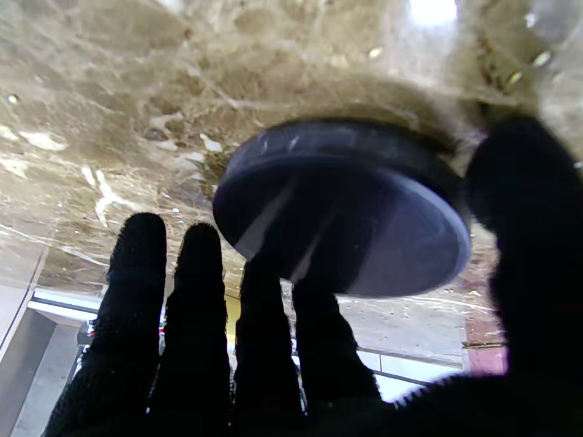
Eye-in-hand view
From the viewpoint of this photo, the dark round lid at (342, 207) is 105 millimetres away.
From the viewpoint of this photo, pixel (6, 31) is 82 millimetres away.
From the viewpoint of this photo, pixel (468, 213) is 102 millimetres away.
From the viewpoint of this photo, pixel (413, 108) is 90 millimetres away.
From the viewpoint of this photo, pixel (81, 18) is 76 millimetres away.
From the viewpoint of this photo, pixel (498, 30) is 70 millimetres away.
